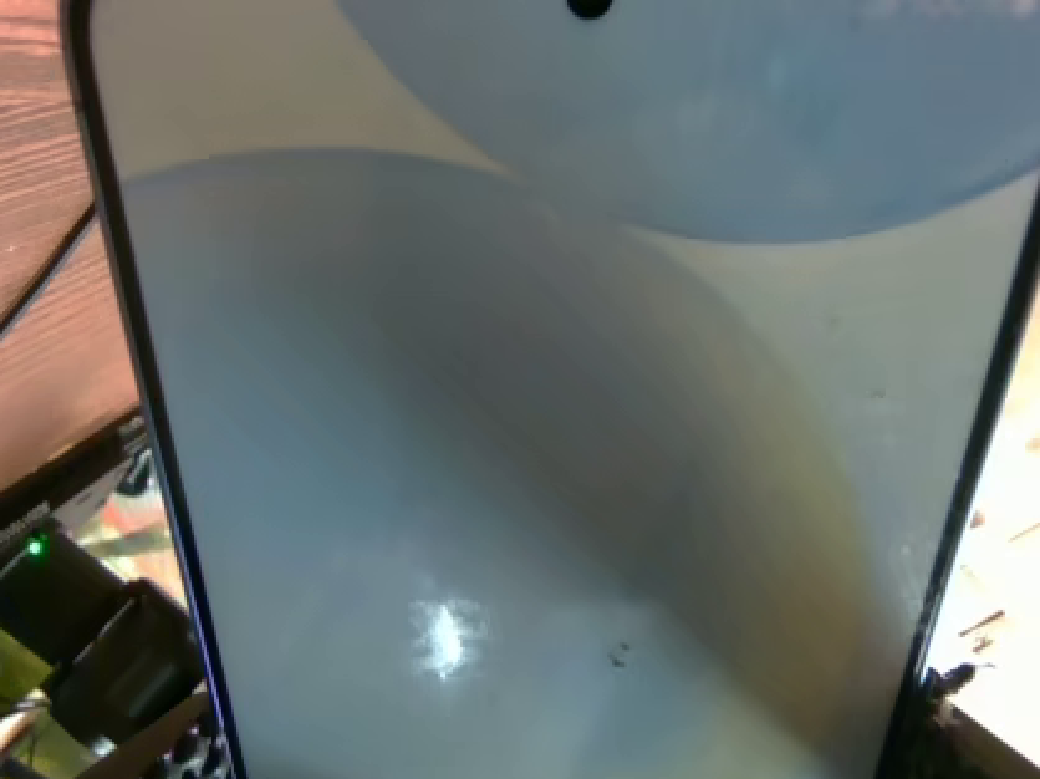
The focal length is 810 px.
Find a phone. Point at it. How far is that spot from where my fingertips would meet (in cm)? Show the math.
Where the fingertips would meet: pixel (521, 735), depth ≈ 9.5 cm
Phone: pixel (580, 260), depth ≈ 6.5 cm
Ahead = object depth − fingertip depth = 6.5 − 9.5 = -3.0 cm
Right of the fingertips ≈ 0.5 cm
Down from the fingertips ≈ -4.9 cm
Total distance = √(ahead² + right² + down²) = √((-3.0)² + 0.5² + (-4.9)²) = 5.8 cm
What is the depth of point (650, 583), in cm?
7.8
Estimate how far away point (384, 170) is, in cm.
6.2
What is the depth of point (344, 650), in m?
0.08
